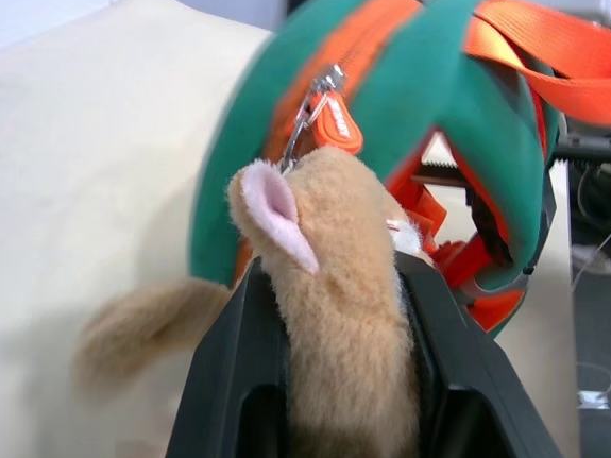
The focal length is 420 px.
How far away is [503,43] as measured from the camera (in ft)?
0.480

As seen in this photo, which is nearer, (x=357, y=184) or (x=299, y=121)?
(x=357, y=184)

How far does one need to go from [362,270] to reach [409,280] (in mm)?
12

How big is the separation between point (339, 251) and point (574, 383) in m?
0.300

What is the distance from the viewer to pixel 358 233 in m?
0.069

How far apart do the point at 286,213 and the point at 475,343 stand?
0.114 ft

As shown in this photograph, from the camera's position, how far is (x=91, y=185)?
15.41 inches

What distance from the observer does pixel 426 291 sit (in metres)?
0.070

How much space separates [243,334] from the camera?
60mm

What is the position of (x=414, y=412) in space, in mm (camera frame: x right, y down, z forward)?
(16, 27, 61)

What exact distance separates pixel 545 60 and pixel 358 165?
10.6 cm

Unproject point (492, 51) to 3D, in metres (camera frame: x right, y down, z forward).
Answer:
(0.064, -0.061, 0.142)

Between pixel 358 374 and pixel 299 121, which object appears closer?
pixel 358 374

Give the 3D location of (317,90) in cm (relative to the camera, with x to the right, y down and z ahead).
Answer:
(0.4, -4.5, 13.7)

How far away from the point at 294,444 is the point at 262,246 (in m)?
0.030

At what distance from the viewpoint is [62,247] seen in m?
0.341

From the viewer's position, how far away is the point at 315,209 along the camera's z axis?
71 millimetres

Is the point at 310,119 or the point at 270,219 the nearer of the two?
the point at 270,219

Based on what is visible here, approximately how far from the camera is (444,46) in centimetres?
14.0

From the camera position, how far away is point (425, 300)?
0.068 meters

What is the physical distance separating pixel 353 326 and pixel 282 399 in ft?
0.047

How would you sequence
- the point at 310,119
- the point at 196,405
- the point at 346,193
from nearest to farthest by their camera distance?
1. the point at 196,405
2. the point at 346,193
3. the point at 310,119

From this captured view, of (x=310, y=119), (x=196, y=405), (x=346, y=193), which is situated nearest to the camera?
(x=196, y=405)
